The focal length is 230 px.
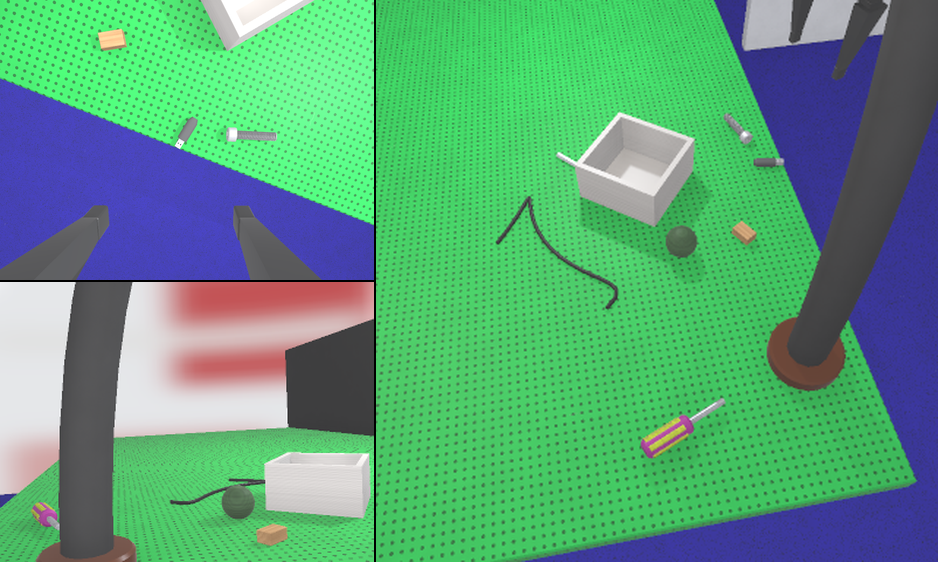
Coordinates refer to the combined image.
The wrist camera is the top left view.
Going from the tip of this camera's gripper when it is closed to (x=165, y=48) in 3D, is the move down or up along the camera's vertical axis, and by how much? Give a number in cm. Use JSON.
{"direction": "up", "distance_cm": 16.1}

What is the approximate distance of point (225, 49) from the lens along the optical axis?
29.8 centimetres

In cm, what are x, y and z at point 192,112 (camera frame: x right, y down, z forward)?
(0.7, -3.6, 30.9)

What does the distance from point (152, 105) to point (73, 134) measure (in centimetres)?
92.0

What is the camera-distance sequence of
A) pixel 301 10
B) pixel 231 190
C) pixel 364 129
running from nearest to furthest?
1. pixel 301 10
2. pixel 364 129
3. pixel 231 190

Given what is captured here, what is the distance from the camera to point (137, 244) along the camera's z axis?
3.891 ft

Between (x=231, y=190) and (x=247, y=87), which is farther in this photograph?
(x=231, y=190)

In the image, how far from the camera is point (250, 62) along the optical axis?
30.1 cm

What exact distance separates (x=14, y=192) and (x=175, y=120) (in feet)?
3.893

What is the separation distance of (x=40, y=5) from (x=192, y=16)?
7.28 inches

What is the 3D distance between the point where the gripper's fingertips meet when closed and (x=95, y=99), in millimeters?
221

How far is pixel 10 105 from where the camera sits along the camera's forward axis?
106.1 cm

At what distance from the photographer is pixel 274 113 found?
1.025 ft

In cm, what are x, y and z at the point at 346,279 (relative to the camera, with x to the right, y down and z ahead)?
(85.4, 75.1, 125.3)

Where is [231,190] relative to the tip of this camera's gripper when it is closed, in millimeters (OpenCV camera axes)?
(231, 206, 1019)

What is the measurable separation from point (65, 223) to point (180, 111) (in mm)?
1132

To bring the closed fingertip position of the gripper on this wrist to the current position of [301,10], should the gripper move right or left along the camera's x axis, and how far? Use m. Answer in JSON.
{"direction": "right", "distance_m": 0.153}

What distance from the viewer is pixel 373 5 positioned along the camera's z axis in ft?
0.967

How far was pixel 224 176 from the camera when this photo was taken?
1.143 m

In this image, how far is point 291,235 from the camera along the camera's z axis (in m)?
1.202

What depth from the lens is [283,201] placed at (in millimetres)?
1172

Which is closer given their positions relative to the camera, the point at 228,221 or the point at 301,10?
the point at 301,10

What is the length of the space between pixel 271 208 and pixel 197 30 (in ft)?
3.575

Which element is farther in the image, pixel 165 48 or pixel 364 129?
pixel 364 129

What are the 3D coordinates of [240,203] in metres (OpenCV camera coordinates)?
(0.267, 0.317, 1.167)

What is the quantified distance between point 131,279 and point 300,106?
4.161 ft

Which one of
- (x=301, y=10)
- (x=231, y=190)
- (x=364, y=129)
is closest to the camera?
(x=301, y=10)
